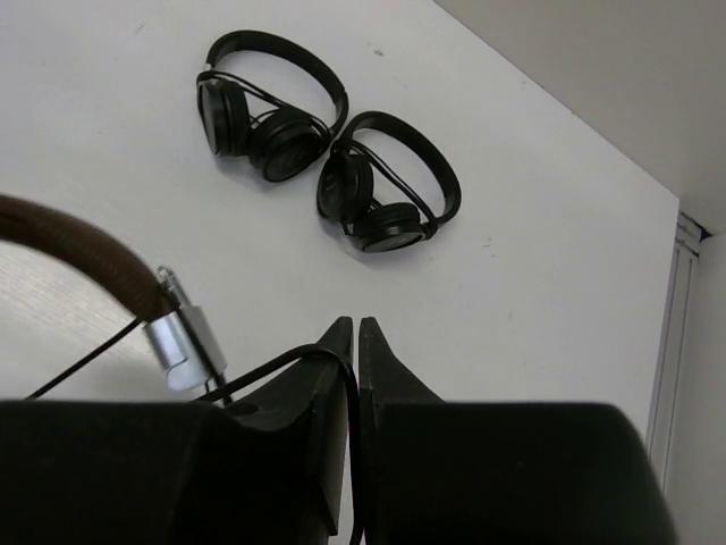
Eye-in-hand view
Q: If a conveyor moved the brown headband sideways until it reached the gripper, would it carry the brown headband right or left in the camera image?
(A) right
(B) left
A: (A) right
Q: Would the horizontal pixel coordinate of the centre be larger than that of the brown headband?
(A) yes
(B) no
A: (A) yes
